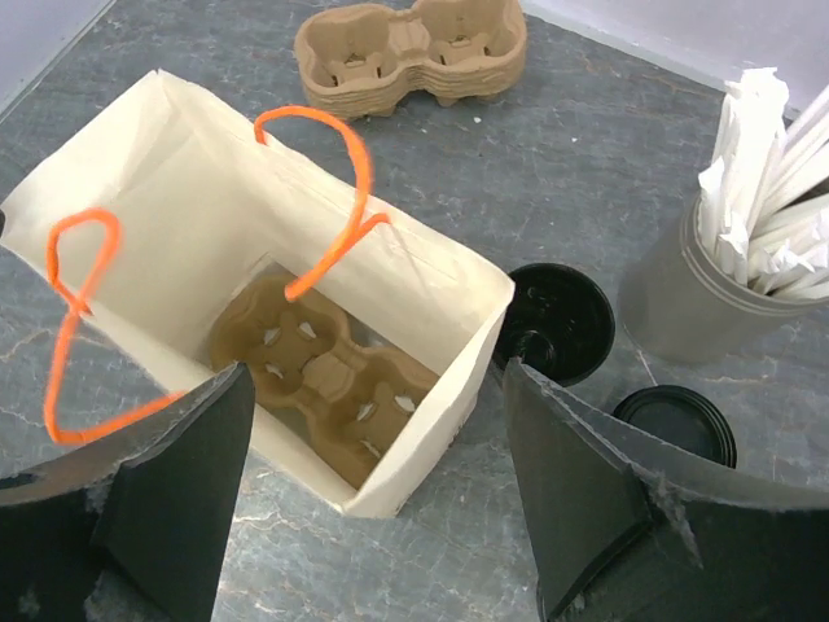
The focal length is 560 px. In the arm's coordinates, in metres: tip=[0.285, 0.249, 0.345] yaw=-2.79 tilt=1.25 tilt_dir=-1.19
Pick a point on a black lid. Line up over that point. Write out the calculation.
Black lid: pixel (666, 408)
Going straight down, the gripper lands at: (414, 478)
Offset right in the picture ≈ 0.199 m
Offset up in the picture ≈ 0.049 m
Picture right, in the arm's axes = (cos(yaw), sin(yaw)) = (cos(-2.79), sin(-2.79)) = (-0.939, -0.344)
Picture up, in the arm's axes = (-sin(yaw), cos(yaw)) = (0.344, -0.939)
Move = offset right × picture right + offset up × picture up = 0.199 × (-0.939, -0.344) + 0.049 × (0.344, -0.939) = (-0.170, -0.114) m
Target = tip + move = (0.285, 0.249) + (-0.170, -0.114) = (0.115, 0.135) m
Length of the move = √((-0.170)² + (-0.114)²) = 0.205 m
Lined up already (within 0.02 m)? 0.205 ≥ 0.02, so no
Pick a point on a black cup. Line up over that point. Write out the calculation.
Black cup: pixel (558, 318)
Going straight down, the gripper lands at: (414, 478)
Offset right in the picture ≈ 0.116 m
Offset up in the picture ≈ 0.115 m
Picture right, in the arm's axes = (cos(yaw), sin(yaw)) = (cos(-2.79), sin(-2.79)) = (-0.939, -0.344)
Picture up, in the arm's axes = (-sin(yaw), cos(yaw)) = (0.344, -0.939)
Move = offset right × picture right + offset up × picture up = 0.116 × (-0.939, -0.344) + 0.115 × (0.344, -0.939) = (-0.069, -0.148) m
Target = tip + move = (0.285, 0.249) + (-0.069, -0.148) = (0.216, 0.101) m
Length of the move = √((-0.069)² + (-0.148)²) = 0.163 m
Lined up already (within 0.02 m)? 0.163 ≥ 0.02, so no
